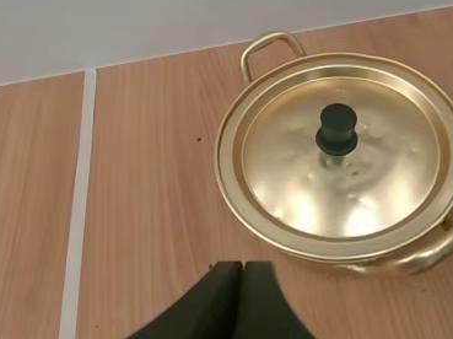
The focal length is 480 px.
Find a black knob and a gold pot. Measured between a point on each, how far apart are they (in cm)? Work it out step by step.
Black knob: at (338, 139), depth ≈ 30.2 cm
Gold pot: at (354, 190), depth ≈ 29.9 cm
Difference in the image plane ≈ 3.4 cm
Depth difference = 30.2 - 29.9 = 0.3 cm
Straight-line distance = sqrt(difference in the image plane^2 + depth difference^2) = sqrt(3.4^2 + 0.3^2) = 3.4 cm
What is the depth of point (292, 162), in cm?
31.3
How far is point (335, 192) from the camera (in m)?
0.299
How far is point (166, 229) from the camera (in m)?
0.379
